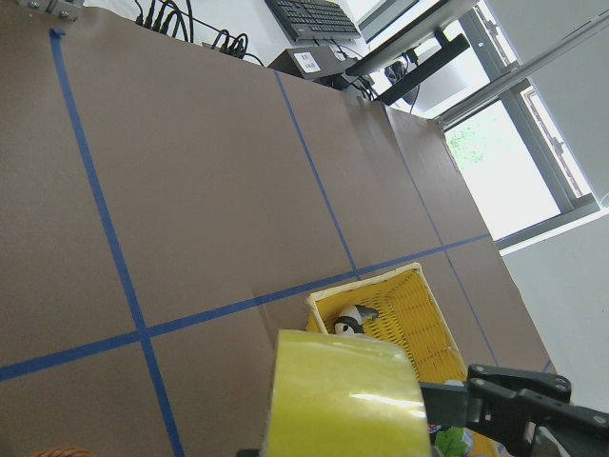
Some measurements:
Could you figure out which of the spot at pixel (359,318) and the spot at pixel (14,252) is farther away?
=> the spot at pixel (359,318)
Can you tell how far the spot at pixel (29,29) is from the camera?
=> 47 cm
Which is at a greater distance from the camera, the spot at pixel (142,263) or the spot at pixel (209,40)?
=> the spot at pixel (209,40)
How far away does the spot at pixel (296,107) sit from the point where this was shot?
=> 82 cm
Find the distance between the spot at pixel (244,36) and the camera.
=> 89 cm
